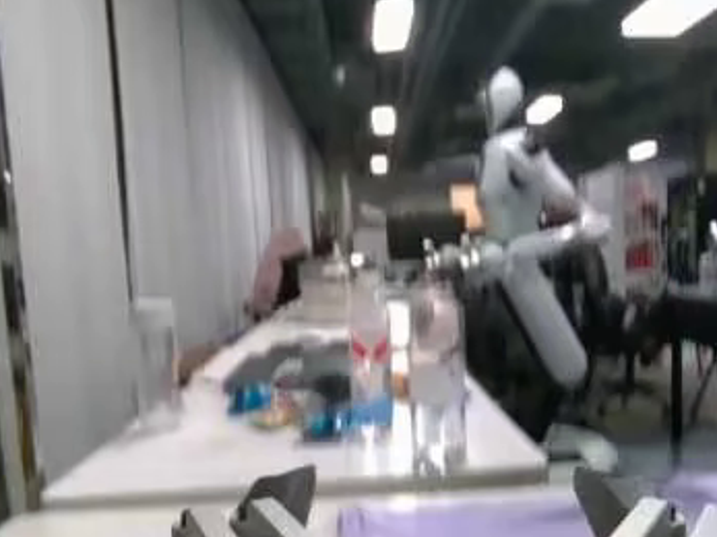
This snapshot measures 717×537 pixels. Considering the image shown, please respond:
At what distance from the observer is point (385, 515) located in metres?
0.491

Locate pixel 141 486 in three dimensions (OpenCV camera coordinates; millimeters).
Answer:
(-182, 184, 574)

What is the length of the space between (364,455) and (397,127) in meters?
4.710

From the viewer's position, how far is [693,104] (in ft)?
15.841

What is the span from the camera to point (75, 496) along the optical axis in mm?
561

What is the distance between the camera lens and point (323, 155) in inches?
208.96

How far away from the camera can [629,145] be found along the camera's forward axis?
200.33 inches

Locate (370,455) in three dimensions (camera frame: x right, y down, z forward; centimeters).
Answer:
(1.2, 16.8, 60.2)

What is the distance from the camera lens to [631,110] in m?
5.040

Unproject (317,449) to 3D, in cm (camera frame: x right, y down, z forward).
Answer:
(-3.8, 16.8, 62.6)

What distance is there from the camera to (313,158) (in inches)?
209.95

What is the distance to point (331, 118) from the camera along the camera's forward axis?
525.2 cm

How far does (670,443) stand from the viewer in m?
2.360
